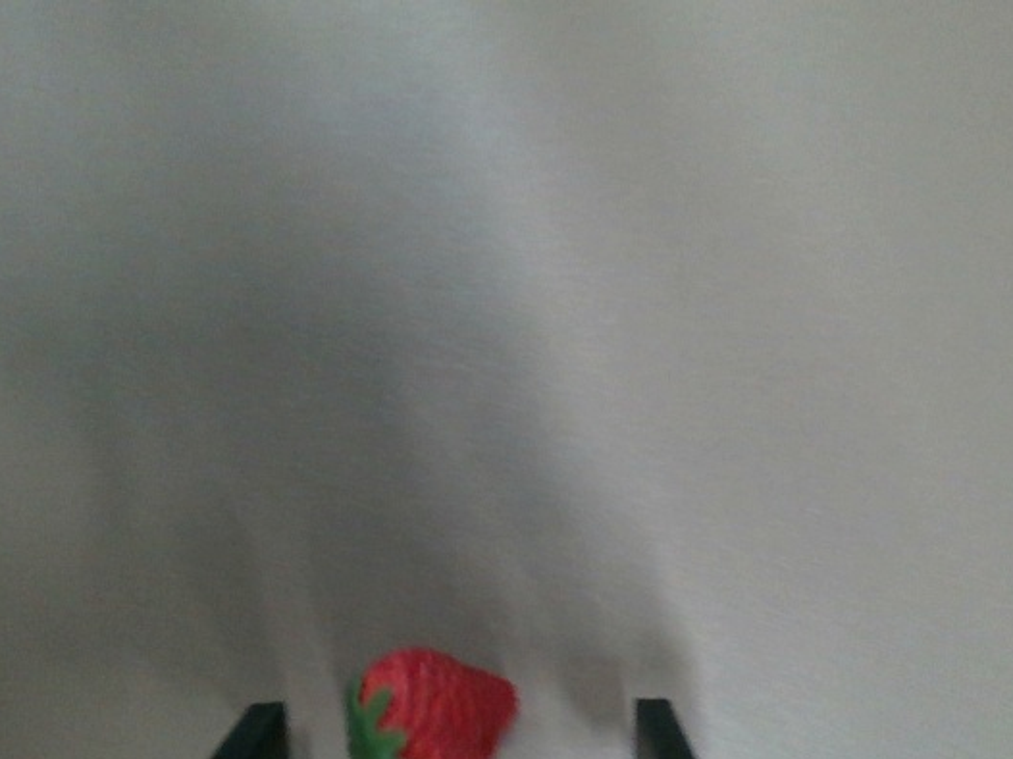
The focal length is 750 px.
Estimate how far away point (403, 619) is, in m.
0.172
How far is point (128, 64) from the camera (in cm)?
19.2
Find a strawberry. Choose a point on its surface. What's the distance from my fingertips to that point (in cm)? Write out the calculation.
Where the fingertips would meet: pixel (462, 736), depth ≈ 16.4 cm
Strawberry: pixel (432, 713), depth ≈ 15.4 cm
Forward = object depth − fingertip depth = 15.4 − 16.4 = -1.0 cm
Right of the fingertips ≈ -0.6 cm
Down from the fingertips ≈ -0.8 cm
Distance = √(forward² + right² + down²) = √((-1.0)² + (-0.6)² + (-0.8)²) = 1.4 cm
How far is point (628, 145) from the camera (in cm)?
19.0
